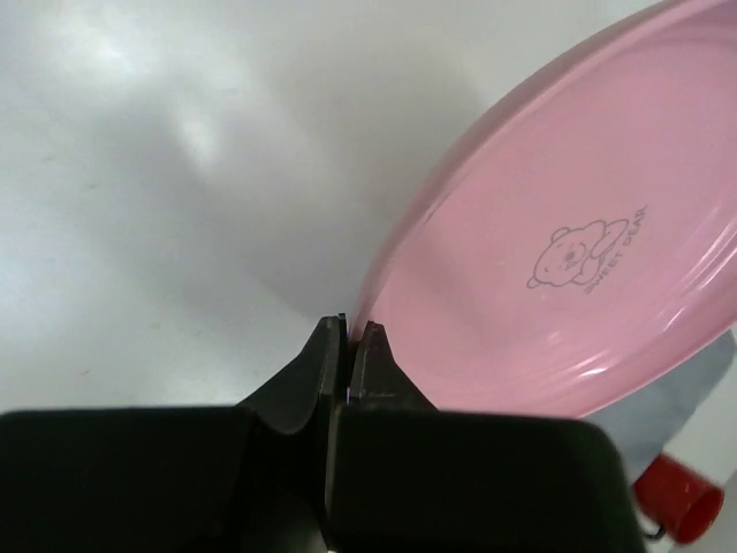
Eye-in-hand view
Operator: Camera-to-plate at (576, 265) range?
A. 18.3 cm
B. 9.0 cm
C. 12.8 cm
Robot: A.
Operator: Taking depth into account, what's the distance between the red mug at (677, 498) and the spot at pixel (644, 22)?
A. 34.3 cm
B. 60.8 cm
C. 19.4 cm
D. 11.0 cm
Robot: B.
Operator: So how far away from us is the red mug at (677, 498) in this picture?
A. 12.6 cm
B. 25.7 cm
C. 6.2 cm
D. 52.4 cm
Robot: D.
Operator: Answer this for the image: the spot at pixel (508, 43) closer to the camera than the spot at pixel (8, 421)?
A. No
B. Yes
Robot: A.
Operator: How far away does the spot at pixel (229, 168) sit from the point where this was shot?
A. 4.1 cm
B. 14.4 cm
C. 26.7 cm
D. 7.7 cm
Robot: C.
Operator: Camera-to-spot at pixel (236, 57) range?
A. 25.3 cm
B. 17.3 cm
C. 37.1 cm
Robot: A.
